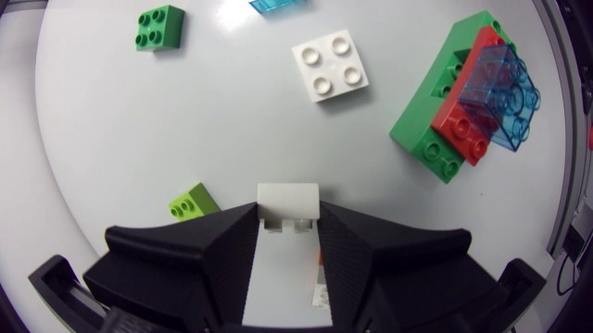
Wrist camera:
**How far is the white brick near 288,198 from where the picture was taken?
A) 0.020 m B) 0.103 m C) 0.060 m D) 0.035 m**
B

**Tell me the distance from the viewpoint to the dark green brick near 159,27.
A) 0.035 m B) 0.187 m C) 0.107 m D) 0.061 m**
C

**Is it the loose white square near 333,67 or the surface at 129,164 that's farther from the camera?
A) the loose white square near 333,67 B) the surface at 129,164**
B

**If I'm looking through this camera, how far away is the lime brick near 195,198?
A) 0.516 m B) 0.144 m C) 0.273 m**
B

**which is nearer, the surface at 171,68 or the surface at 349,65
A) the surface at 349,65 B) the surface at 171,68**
A

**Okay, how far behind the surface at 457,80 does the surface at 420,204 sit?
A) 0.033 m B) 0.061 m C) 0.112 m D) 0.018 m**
B

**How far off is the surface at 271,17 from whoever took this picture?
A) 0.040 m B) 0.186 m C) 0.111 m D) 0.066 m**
C

